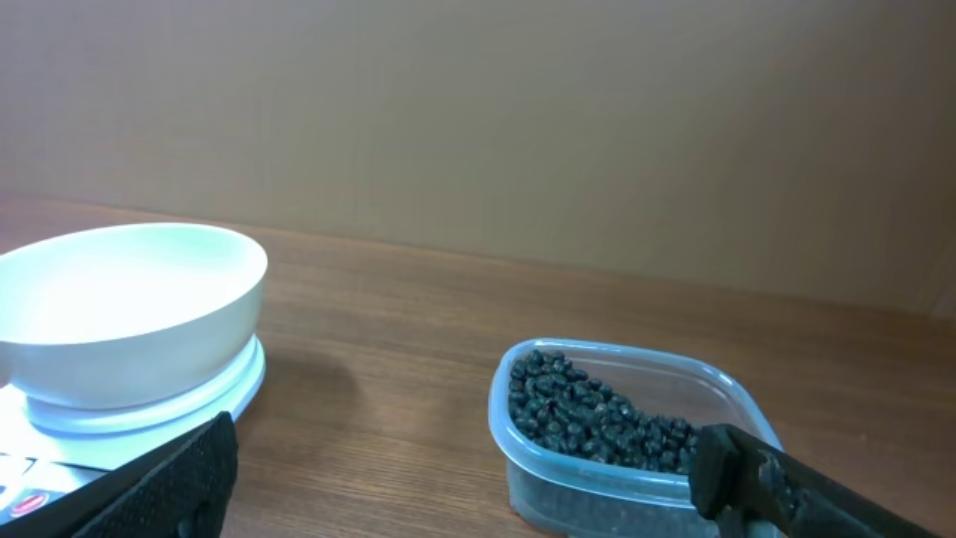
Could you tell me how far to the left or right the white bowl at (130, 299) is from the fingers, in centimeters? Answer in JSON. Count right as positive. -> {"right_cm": -26.4}
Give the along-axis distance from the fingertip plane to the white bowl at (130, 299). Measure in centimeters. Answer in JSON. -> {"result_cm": 25.0}
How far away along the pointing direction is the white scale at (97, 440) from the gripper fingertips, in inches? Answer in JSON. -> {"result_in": 5.6}
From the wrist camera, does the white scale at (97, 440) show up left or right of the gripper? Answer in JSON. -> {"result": "left"}
